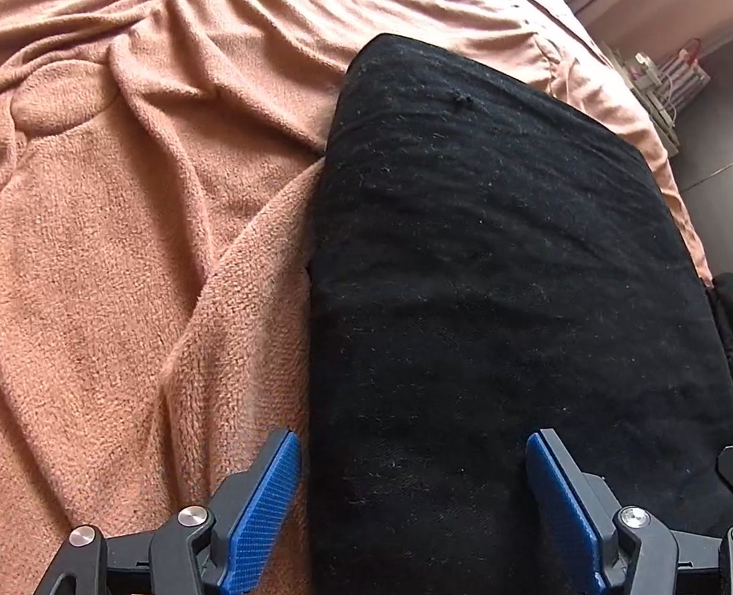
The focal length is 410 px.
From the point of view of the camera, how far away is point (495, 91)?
175 mm

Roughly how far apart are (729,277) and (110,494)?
63.5cm

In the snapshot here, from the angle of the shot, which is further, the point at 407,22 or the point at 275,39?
the point at 407,22

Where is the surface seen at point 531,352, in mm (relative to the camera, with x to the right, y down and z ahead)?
(50, 17, 118)

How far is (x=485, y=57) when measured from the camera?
35.0cm

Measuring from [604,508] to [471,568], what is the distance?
0.038 metres

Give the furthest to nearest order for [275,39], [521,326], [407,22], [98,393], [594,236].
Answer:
[407,22], [275,39], [594,236], [521,326], [98,393]

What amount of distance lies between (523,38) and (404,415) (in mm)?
503

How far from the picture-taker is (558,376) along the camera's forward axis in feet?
0.387

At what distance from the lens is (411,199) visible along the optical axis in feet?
0.418

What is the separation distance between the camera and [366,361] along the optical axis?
0.106 meters

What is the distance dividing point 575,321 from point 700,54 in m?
1.930

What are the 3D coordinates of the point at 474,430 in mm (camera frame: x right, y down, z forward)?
(29, 36, 103)

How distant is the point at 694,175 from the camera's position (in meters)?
1.198

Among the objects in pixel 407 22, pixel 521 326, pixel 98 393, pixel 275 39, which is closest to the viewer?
pixel 98 393

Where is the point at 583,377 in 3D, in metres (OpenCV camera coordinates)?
(0.072, 0.026, 0.121)

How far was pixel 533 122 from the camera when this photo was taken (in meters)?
0.176

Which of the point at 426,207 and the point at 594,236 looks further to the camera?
the point at 594,236

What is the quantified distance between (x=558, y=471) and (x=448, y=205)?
0.087 m

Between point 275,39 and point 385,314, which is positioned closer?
point 385,314

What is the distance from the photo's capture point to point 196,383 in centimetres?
10.3

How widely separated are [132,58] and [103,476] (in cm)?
16.8

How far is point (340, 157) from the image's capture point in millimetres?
139
